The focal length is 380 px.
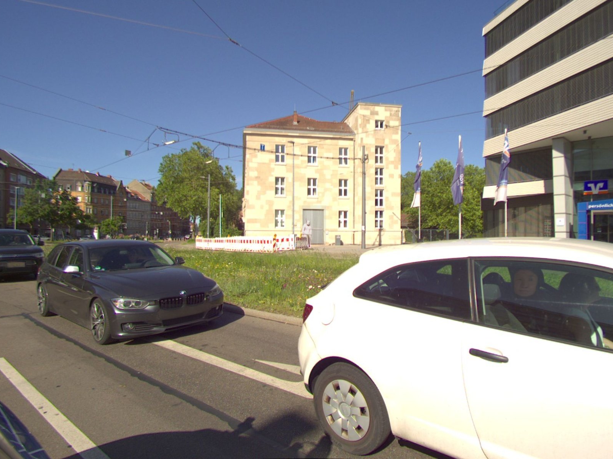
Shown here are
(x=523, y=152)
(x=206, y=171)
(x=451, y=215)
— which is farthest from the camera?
(x=451, y=215)

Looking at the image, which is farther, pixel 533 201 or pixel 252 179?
pixel 252 179

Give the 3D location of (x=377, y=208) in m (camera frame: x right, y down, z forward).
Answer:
(7.91, -2.33, 42.62)

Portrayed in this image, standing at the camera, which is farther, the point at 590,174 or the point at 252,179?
the point at 252,179

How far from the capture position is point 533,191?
31.4m

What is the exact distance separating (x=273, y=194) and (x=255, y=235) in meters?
4.76

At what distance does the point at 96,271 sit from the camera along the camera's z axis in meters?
6.41

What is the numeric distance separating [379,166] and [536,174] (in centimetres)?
1564

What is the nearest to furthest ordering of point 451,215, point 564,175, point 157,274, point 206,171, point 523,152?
point 157,274 → point 564,175 → point 523,152 → point 206,171 → point 451,215

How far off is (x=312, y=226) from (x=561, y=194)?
23.5 metres

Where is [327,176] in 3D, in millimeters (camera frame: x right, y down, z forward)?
(2370, -5793, 42905)

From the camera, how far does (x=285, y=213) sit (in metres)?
42.1

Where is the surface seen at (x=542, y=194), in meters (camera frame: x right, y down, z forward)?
(19.41, -2.85, 31.35)

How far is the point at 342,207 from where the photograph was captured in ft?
141

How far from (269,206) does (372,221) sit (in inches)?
452

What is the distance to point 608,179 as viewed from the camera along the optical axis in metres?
27.6

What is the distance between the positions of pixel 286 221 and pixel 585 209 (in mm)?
26661

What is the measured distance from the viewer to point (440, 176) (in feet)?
220

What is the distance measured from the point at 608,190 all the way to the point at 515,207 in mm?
7614

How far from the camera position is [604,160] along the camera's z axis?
28.1m

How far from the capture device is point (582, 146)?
28.9 m

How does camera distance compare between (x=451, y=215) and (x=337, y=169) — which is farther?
(x=451, y=215)

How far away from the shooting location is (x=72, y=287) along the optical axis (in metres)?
5.93
